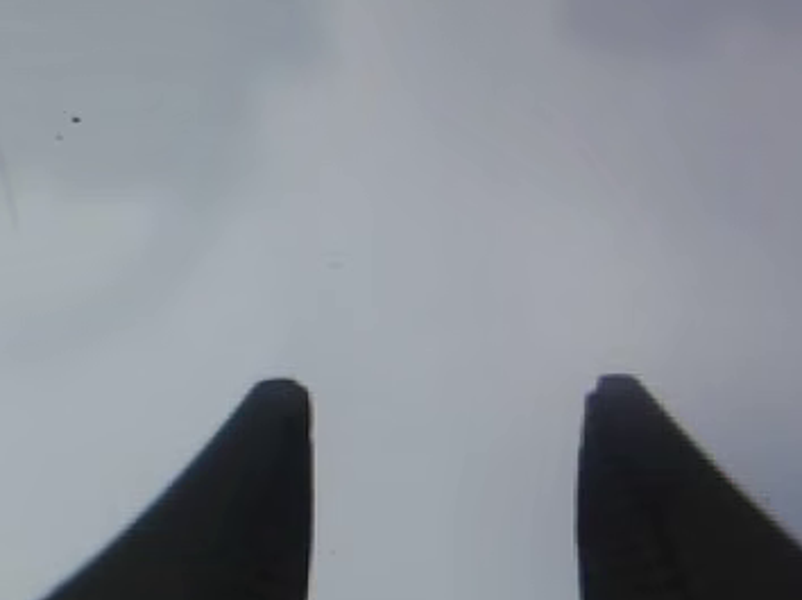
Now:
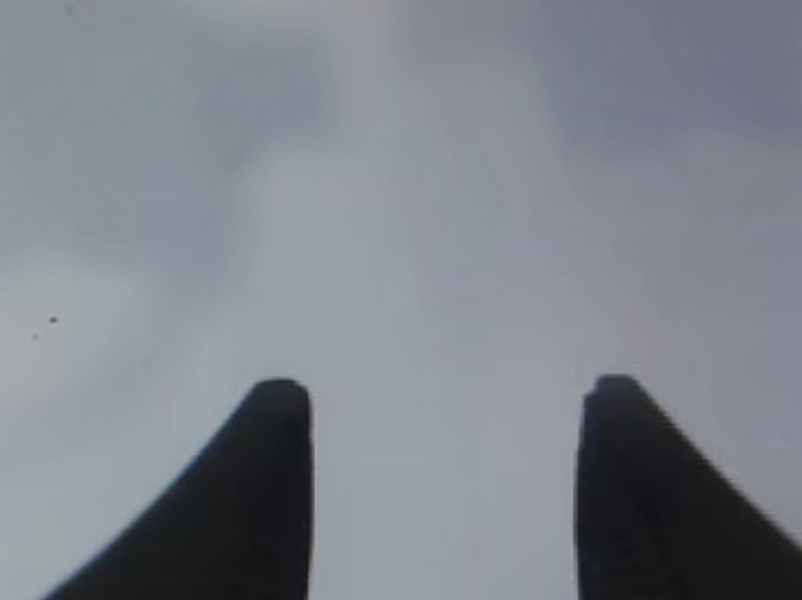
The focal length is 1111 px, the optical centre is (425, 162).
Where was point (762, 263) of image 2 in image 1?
[773, 61]
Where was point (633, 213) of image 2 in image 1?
[643, 13]
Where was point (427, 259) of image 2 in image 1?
[438, 62]
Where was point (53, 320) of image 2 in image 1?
[73, 126]
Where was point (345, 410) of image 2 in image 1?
[362, 212]
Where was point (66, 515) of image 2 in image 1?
[97, 314]
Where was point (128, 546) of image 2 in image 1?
on the gripper
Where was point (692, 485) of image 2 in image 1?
on the gripper
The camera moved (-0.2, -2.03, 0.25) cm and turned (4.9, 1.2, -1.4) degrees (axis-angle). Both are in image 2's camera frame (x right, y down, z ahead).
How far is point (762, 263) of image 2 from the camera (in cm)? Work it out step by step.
Same point in image 1: (773, 61)
Lens distortion: small
Without the rotation = (773, 61) rotated by (-4.9, -1.2, 1.4) degrees = (748, 165)
Disparity in y = 165 − 263 = -98 px
Pixels from centre = 165 − 162 = 3 px
Depth = (focal length × move down − pixels from centre × move ahead) ÷ disparity = (1111 × (-2.03) − 3 × 0.25) ÷ (-98) = (-2255.33 − 0.75) ÷ (-98) = -2256.08 ÷ (-98) = 23.0 cm
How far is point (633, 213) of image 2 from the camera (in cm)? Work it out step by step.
Same point in image 1: (643, 13)
Lens distortion: small
Without the rotation = (643, 13) rotated by (-4.9, -1.2, 1.4) degrees = (620, 114)
Disparity in y = 114 − 213 = -99 px
Pixels from centre = 114 − 162 = -48 px
Depth = (focal length × move down − pixels from centre × move ahead) ÷ disparity = (1111 × (-2.03) − (-48) × 0.25) ÷ (-99) = (-2255.33 − (-12)) ÷ (-99) = -2243.33 ÷ (-99) = 22.7 cm
